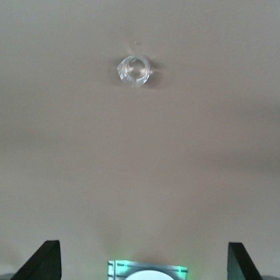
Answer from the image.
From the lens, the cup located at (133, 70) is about 52.3 centimeters away.
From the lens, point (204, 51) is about 49.5 centimeters away.
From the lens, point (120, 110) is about 55.4 centimeters away.
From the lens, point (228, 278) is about 14.0 centimeters away.
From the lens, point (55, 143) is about 59.6 centimeters away.
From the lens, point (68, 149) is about 59.9 centimeters away.
